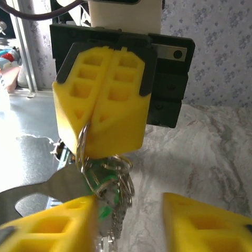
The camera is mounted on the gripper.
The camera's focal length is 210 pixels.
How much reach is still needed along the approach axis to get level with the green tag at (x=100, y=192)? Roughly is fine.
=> 1 cm
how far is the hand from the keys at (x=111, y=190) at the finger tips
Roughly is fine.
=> 2 cm
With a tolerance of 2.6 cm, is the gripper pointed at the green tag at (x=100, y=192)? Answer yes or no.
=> yes
